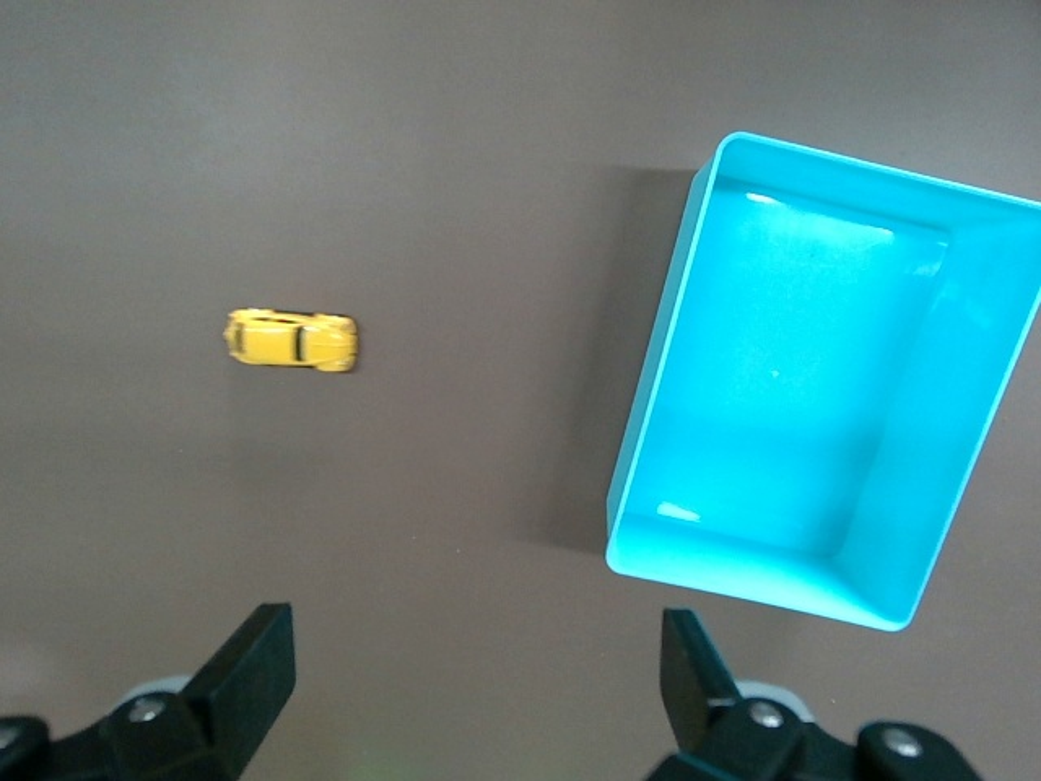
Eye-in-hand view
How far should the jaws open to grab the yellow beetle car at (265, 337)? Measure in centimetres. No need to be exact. 4 centimetres.
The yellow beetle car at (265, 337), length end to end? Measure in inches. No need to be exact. 4 inches.
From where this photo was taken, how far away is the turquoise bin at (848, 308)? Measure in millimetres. 526 millimetres.
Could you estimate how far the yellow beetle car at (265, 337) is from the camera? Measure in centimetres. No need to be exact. 50 centimetres.
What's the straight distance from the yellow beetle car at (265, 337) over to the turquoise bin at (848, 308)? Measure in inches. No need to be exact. 19 inches.
